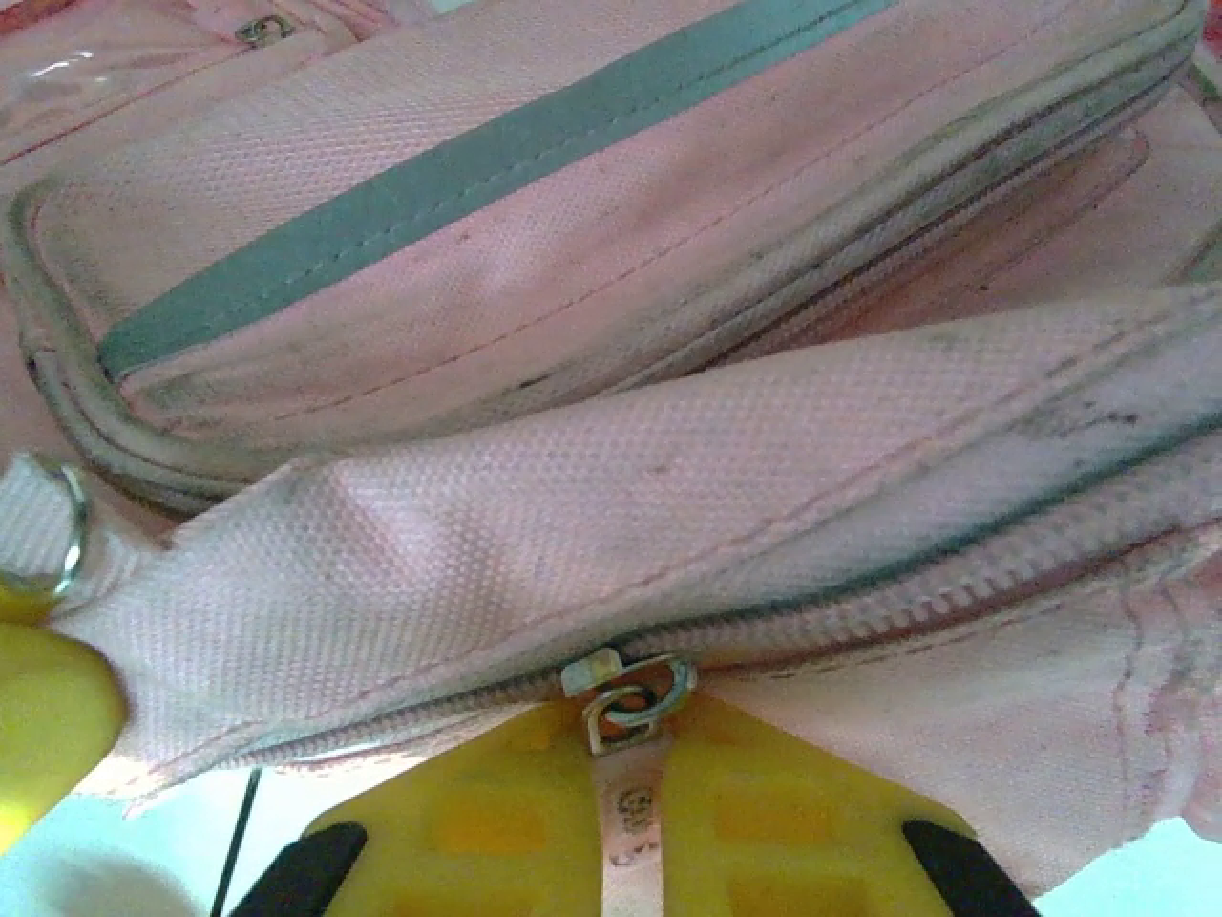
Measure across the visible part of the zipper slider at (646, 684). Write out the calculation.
Physical size ≈ 1.4 cm
Endpoints: (582, 714), (692, 664)
Size in the image = √((692 − 582)² + (714 − 664)²) = 121 px
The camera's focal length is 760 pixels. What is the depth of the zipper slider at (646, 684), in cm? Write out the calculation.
Depth = focal length × physical size / size in the image = 760 × 1.4 / 121 = 8.8 cm
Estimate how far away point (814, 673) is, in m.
0.092
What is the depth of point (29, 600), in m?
0.071
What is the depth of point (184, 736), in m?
0.081
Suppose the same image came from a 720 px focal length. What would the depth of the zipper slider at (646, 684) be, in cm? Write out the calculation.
Depth = focal length × physical size / size in the image = 720 × 1.4 / 121 = 8.3 cm
